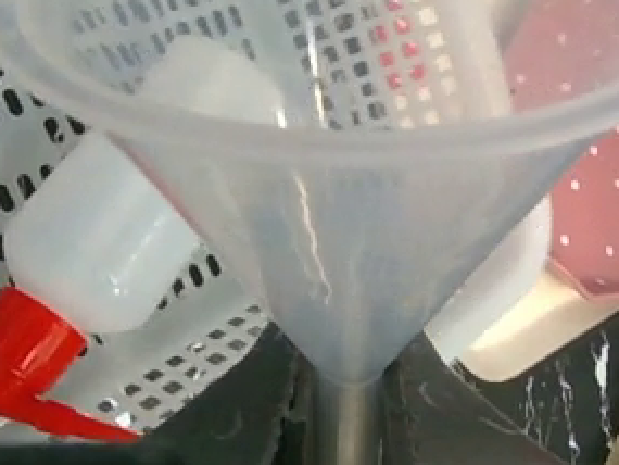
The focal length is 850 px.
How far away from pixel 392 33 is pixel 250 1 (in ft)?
0.077

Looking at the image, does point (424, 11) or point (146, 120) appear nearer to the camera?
point (146, 120)

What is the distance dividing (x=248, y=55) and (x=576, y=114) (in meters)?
0.067

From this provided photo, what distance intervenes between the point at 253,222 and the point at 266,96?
2.06 inches

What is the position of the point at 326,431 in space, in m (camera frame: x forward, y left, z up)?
(0.113, -0.002, -0.026)

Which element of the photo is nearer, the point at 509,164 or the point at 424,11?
the point at 509,164

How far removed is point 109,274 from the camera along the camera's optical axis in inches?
11.67

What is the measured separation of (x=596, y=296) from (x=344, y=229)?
458mm

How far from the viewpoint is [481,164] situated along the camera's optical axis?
82 millimetres

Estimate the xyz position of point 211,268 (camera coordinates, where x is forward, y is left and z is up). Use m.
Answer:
(0.375, 0.042, -0.015)

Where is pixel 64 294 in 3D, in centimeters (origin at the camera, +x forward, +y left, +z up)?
(29.0, 8.1, -2.0)

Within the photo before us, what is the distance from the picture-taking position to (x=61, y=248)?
0.289 m

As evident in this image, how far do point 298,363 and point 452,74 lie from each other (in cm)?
5.4

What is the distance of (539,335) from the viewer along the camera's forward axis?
19.06 inches

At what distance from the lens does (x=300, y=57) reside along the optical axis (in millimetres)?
140

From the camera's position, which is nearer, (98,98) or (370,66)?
(98,98)

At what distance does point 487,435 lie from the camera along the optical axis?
88 mm

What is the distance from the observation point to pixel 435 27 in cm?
13.5

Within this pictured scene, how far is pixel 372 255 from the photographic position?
0.091 metres

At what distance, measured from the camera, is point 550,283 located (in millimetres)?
500
